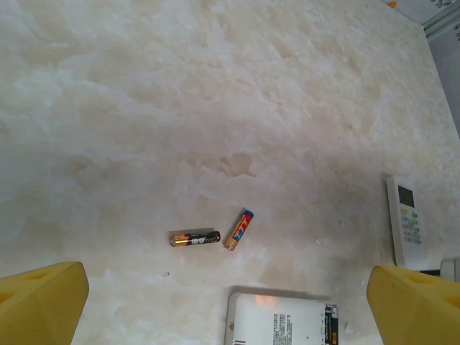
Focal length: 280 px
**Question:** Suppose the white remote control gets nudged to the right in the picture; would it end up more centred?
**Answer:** no

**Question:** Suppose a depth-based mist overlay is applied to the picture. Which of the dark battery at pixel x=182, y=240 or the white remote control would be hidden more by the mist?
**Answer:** the white remote control

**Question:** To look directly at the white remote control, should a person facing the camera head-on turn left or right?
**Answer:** left

